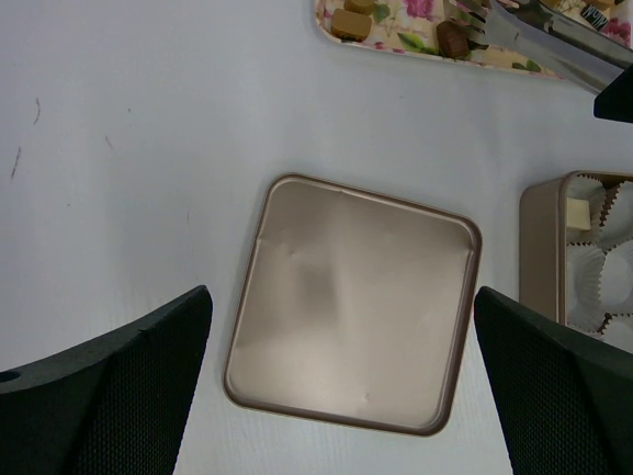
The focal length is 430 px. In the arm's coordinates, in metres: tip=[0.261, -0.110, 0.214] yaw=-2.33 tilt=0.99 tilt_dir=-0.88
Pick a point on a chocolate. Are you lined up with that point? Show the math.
Chocolate: at (351, 26)
Spot straight below the gripper: (300, 294)
Offset right in the image ~ 0.037 m
Offset up in the image ~ 0.216 m
Image right, in the arm's axes = (cos(yaw), sin(yaw)) = (cos(-2.33), sin(-2.33)) = (-0.688, -0.725)
Image up, in the arm's axes = (-sin(yaw), cos(yaw)) = (0.725, -0.688)
Move = offset right * image right + offset up * image up = 0.037 * (-0.688, -0.725) + 0.216 * (0.725, -0.688) = (0.131, -0.175) m
New position = tip + move = (0.261, -0.110) + (0.131, -0.175) = (0.392, -0.285) m
Length of the move = sqrt(0.131**2 + (-0.175)**2) = 0.219 m
Lined up (within 0.02 m)? 0.219 >= 0.02, so no
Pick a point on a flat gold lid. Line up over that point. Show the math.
Flat gold lid: at (351, 312)
Spot straight below the gripper: (300, 294)
Offset right in the image ~ 0.041 m
Offset up in the image ~ -0.015 m
Image right, in the arm's axes = (cos(yaw), sin(yaw)) = (cos(-2.33), sin(-2.33)) = (-0.688, -0.725)
Image up, in the arm's axes = (-sin(yaw), cos(yaw)) = (0.725, -0.688)
Move = offset right * image right + offset up * image up = 0.041 * (-0.688, -0.725) + (-0.015) * (0.725, -0.688) = (-0.039, -0.019) m
New position = tip + move = (0.261, -0.110) + (-0.039, -0.019) = (0.222, -0.129) m
Length of the move = sqrt((-0.039)**2 + (-0.019)**2) = 0.043 m
Lined up to begin with (within 0.02 m)? 0.043 >= 0.02, so no
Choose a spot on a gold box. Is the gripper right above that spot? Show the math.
Gold box: at (540, 257)
Spot straight below the gripper: (300, 294)
Offset right in the image ~ 0.195 m
Offset up in the image ~ 0.029 m
Image right, in the arm's axes = (cos(yaw), sin(yaw)) = (cos(-2.33), sin(-2.33)) = (-0.688, -0.725)
Image up, in the arm's axes = (-sin(yaw), cos(yaw)) = (0.725, -0.688)
Move = offset right * image right + offset up * image up = 0.195 * (-0.688, -0.725) + 0.029 * (0.725, -0.688) = (-0.113, -0.161) m
New position = tip + move = (0.261, -0.110) + (-0.113, -0.161) = (0.148, -0.271) m
Length of the move = sqrt((-0.113)**2 + (-0.161)**2) = 0.197 m
Lined up (within 0.02 m)? 0.197 >= 0.02, so no
